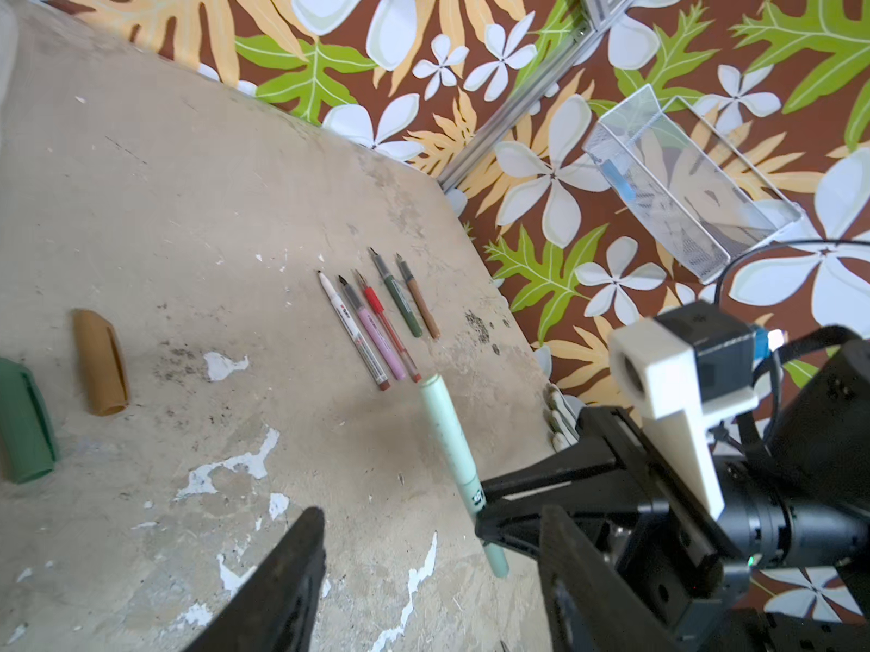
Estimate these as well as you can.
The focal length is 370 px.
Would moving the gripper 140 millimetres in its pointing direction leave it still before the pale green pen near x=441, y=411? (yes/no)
No
